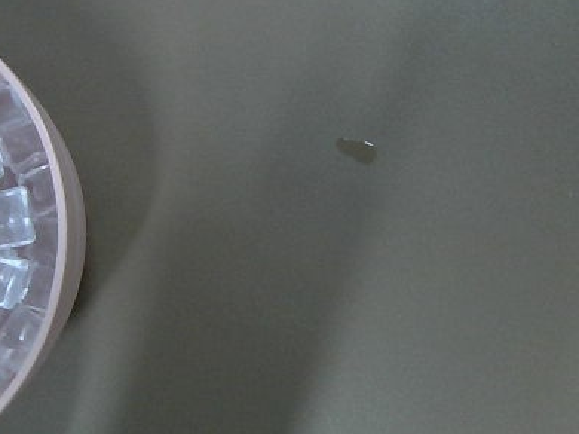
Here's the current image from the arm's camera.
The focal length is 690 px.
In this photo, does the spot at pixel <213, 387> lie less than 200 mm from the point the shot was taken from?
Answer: No
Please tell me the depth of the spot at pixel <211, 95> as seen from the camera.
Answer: 363 mm
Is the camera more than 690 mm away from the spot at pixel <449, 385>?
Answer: No
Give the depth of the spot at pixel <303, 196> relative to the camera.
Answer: 357 mm
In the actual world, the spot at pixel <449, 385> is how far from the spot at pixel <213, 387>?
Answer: 120 mm
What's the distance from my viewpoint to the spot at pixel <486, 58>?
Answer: 350 mm
